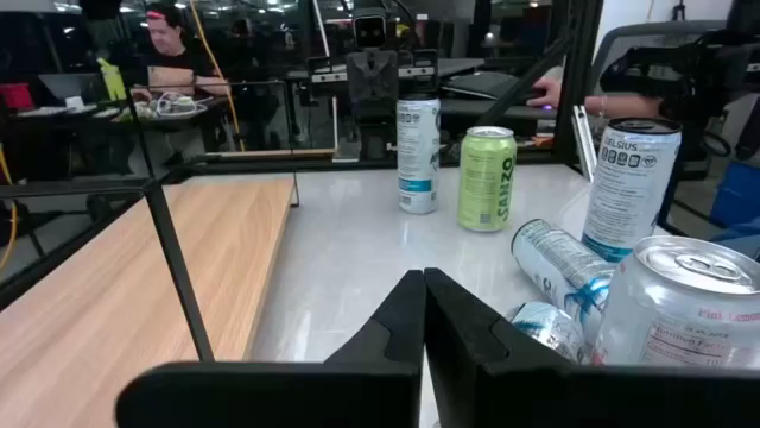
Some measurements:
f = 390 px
What forward advance puts the fingertips level with the green can at (489, 146) (cm)? Number only. 34.3
Up or down, in the image from the gripper's camera, to point the fingers at the silver can at (418, 113)? up
If we only count the gripper's forward direction, how far is the silver can at (418, 113) from the fingertips (cm)? Number only. 40.4
How far across, left or right, is the green can at (489, 146) from the jaws (cm)? 10.9 right
